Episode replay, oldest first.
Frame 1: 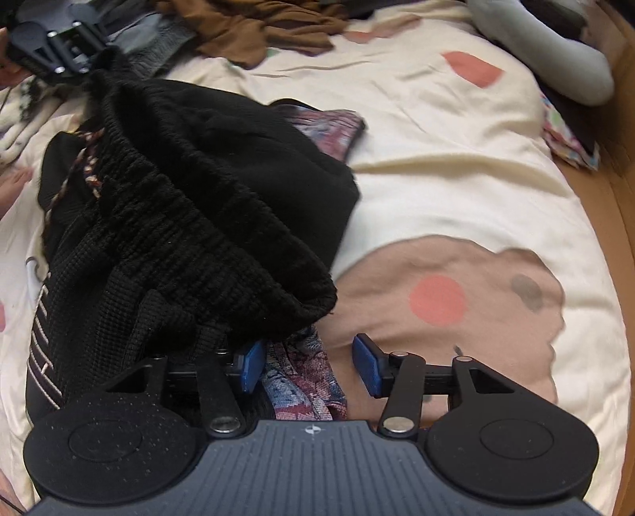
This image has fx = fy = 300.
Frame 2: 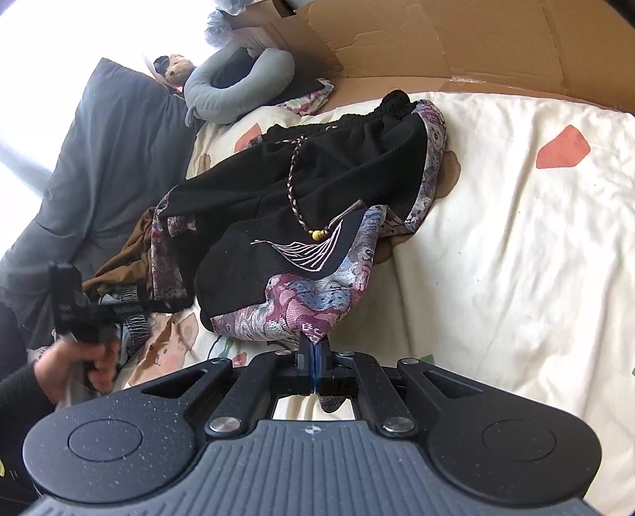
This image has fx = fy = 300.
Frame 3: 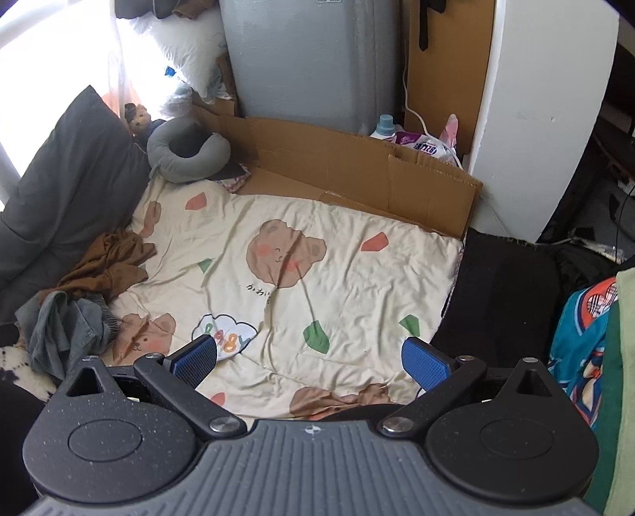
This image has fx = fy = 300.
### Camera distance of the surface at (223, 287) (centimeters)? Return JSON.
{"result_cm": 72.8}

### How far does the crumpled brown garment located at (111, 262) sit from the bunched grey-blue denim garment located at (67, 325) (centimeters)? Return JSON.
{"result_cm": 25.4}

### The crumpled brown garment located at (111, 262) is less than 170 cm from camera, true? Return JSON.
{"result": true}

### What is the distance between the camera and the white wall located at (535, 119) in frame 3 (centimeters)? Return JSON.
{"result_cm": 41.3}

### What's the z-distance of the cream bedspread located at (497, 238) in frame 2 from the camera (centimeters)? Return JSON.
{"result_cm": 23.0}

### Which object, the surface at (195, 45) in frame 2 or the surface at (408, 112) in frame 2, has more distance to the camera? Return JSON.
{"result": "surface at (195, 45) in frame 2"}

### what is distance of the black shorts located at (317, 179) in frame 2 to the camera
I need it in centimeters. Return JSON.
{"result_cm": 36.7}

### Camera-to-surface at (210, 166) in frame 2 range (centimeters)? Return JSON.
{"result_cm": 63.0}

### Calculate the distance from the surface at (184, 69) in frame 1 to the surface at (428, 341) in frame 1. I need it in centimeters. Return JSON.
{"result_cm": 45.4}

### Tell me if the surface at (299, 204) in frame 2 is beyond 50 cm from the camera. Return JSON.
{"result": false}

